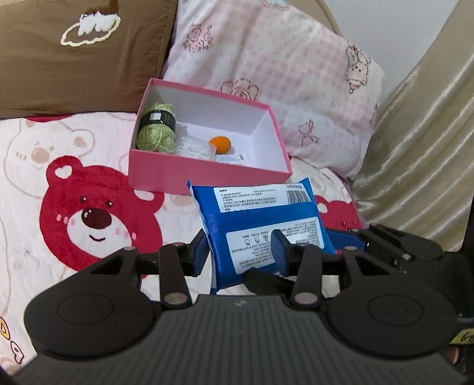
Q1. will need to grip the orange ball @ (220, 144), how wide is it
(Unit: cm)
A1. 4.8 cm.

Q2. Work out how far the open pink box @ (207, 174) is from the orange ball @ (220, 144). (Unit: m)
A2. 0.134 m.

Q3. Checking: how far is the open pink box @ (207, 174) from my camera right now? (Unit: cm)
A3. 36.3 cm.

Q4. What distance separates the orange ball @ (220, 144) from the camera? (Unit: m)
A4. 0.477 m.

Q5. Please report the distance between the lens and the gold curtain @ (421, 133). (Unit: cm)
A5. 65.3 cm.

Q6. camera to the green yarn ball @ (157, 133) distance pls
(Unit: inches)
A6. 14.6 in.

